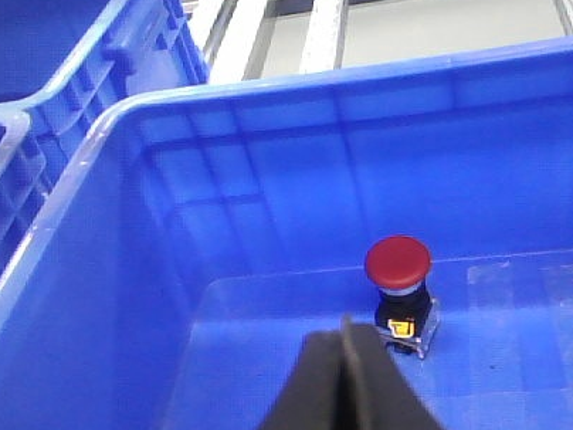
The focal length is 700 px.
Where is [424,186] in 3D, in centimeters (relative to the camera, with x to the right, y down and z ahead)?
(8.9, -1.8, 44.7)

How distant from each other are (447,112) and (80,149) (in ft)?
0.705

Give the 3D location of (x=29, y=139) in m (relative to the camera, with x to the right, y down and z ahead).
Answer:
(-0.160, -0.047, 0.447)

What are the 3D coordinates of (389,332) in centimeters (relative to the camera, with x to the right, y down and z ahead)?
(6.4, 7.3, 43.3)

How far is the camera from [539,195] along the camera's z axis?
44.0cm

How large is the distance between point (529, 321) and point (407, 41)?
52.8 cm

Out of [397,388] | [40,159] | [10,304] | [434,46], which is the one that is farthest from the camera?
[434,46]

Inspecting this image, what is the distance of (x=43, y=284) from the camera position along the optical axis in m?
0.345

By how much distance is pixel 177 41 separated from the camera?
27.48 inches

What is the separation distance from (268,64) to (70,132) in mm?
420

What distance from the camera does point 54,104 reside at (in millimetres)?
480

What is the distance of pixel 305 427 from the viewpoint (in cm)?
8.3

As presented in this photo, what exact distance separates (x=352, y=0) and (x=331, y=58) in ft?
0.925

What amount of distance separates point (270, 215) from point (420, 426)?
401mm

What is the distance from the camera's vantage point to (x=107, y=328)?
396mm

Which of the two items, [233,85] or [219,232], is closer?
[233,85]

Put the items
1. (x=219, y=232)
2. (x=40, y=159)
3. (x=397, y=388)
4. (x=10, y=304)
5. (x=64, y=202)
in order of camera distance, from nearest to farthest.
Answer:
(x=397, y=388) < (x=10, y=304) < (x=64, y=202) < (x=40, y=159) < (x=219, y=232)

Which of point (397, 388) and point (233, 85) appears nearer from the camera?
point (397, 388)

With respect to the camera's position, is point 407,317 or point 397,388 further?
point 407,317

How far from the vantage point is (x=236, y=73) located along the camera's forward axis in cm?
76.0

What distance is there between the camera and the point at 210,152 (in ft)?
1.479

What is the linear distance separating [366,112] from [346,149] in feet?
0.101

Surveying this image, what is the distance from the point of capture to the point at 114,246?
1.351ft
